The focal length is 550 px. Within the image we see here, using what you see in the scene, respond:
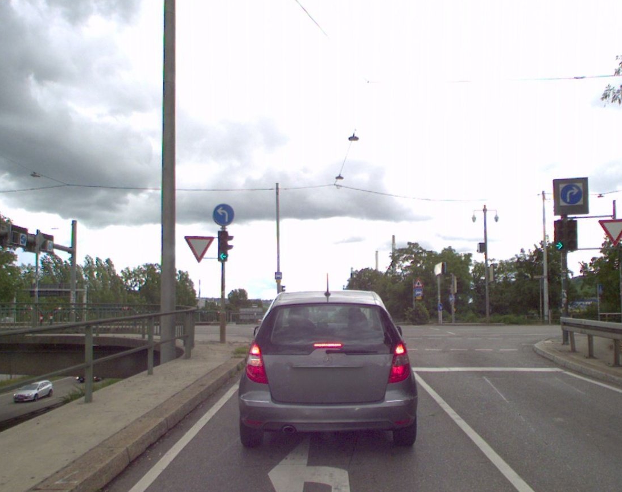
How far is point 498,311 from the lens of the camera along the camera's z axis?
51624 mm

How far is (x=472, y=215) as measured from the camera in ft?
96.1

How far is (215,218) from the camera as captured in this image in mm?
15672

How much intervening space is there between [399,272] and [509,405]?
68231mm

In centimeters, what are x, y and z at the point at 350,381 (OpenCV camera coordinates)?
(38, 126, 511)

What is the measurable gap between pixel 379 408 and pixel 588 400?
4.19m

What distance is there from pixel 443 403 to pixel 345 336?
2.81 m

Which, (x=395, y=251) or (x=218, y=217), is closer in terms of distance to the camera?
(x=218, y=217)

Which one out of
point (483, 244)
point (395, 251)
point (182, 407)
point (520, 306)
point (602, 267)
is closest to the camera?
point (182, 407)

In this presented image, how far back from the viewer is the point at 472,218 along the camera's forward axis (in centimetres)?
2935

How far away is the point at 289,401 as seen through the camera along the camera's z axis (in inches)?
201

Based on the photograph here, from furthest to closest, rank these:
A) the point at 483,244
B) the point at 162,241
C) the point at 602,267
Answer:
the point at 602,267 > the point at 483,244 > the point at 162,241

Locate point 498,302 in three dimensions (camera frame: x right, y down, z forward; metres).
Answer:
(17.21, 5.13, 49.62)

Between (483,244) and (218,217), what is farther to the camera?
(483,244)

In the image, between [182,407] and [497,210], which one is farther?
[497,210]

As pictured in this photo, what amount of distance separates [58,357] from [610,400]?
16708mm

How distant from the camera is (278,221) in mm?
47134

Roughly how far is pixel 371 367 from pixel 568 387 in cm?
507

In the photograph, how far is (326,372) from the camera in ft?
16.8

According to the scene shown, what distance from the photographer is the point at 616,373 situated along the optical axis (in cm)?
924

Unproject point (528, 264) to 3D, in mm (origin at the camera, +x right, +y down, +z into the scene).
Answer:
(20353, 1798, 50788)

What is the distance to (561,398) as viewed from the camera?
25.0 feet

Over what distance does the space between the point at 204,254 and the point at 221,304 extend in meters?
23.9
